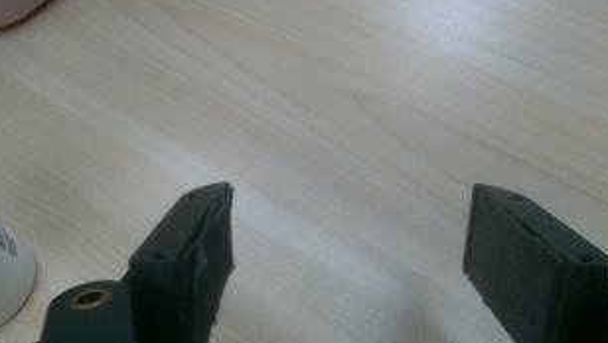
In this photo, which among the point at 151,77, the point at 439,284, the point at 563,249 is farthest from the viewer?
the point at 151,77

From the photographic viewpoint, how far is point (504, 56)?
18.0 centimetres

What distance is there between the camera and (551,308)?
0.068 meters

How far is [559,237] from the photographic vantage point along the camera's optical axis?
7.2 cm

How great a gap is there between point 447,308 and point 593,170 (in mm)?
79

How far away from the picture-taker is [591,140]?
0.159 meters

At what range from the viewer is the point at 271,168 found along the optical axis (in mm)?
149

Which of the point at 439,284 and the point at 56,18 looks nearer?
the point at 439,284

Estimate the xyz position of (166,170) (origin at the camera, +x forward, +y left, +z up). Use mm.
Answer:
(148, 47, 0)

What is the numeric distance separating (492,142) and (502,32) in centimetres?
6.0

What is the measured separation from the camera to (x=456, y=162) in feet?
0.501

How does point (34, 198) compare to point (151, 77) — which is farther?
point (151, 77)

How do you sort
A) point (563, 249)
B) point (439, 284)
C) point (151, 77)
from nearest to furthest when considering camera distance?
point (563, 249) < point (439, 284) < point (151, 77)

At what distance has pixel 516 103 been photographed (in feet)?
0.549

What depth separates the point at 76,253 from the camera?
13.3 centimetres

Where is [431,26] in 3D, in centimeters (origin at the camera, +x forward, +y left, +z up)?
(18.7, -5.5, 6.3)

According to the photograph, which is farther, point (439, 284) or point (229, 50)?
point (229, 50)

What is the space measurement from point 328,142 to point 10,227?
10.8 centimetres

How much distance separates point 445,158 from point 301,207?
0.182 feet

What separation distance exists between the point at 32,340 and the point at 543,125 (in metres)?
0.185

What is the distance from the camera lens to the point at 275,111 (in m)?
0.162

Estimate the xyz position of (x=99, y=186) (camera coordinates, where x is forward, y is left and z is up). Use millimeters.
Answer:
(144, 68, -5)

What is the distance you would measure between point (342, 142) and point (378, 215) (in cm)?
3.1
